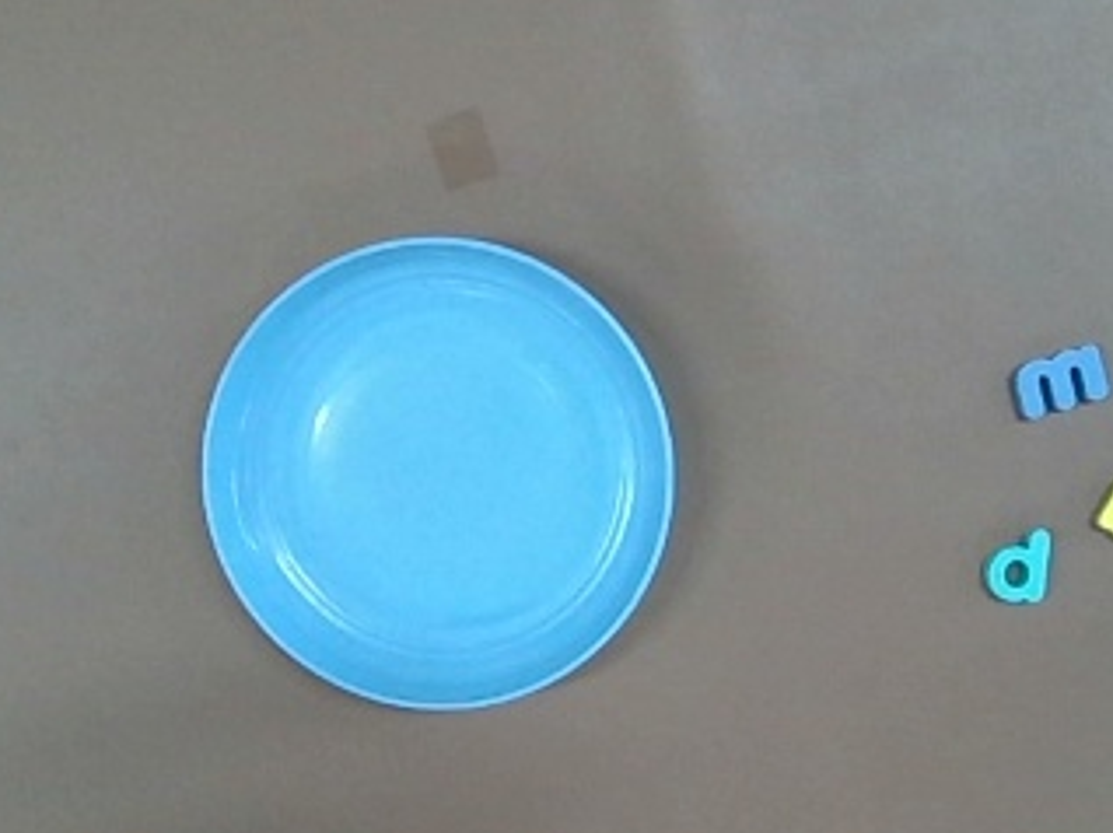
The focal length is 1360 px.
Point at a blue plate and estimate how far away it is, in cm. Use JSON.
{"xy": [439, 456], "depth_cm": 58.1}
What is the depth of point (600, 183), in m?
0.573
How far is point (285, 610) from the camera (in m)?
0.580
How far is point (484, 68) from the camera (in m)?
0.569
